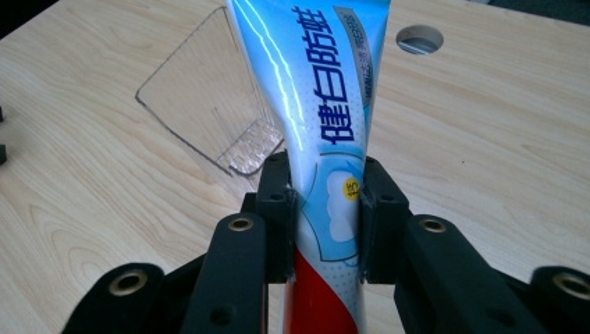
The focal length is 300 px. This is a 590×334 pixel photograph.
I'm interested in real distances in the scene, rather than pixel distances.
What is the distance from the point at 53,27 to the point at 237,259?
1.896ft

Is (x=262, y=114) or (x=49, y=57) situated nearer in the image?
(x=262, y=114)

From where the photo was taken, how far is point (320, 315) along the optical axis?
8.2cm

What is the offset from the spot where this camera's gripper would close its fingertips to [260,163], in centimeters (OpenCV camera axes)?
(-4.0, -1.0, 17.0)

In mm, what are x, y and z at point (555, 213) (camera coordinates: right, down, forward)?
(192, 34, 221)

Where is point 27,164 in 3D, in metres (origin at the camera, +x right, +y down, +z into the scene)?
(-0.288, -0.002, 0.324)

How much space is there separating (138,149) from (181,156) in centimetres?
5.2

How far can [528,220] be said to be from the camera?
221 mm

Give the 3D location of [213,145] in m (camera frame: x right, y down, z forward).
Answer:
(-0.073, -0.019, 0.275)

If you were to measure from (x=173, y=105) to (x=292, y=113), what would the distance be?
0.531 feet

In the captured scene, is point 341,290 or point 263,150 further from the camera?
point 263,150

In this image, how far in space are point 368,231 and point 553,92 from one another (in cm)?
30.0

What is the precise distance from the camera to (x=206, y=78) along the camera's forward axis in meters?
0.230

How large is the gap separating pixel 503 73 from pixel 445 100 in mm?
66

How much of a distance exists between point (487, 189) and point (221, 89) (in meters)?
0.227

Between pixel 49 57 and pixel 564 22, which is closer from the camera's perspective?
pixel 564 22

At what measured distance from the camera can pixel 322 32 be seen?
0.088 m

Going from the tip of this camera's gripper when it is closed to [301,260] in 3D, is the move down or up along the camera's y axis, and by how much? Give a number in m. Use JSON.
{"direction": "down", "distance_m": 0.020}

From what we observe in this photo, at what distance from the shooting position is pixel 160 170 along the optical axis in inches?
11.51

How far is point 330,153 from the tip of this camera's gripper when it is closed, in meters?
0.030

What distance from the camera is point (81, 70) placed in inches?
15.40

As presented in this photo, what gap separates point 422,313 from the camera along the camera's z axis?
0.212 ft

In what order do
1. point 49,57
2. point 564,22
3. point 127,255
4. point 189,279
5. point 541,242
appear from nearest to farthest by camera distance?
1. point 189,279
2. point 541,242
3. point 127,255
4. point 564,22
5. point 49,57

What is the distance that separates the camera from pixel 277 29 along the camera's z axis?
0.086 metres

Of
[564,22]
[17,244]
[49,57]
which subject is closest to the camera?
[17,244]

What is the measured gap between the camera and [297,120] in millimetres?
84

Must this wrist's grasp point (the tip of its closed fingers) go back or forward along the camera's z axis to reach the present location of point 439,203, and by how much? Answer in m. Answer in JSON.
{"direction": "forward", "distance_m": 0.124}
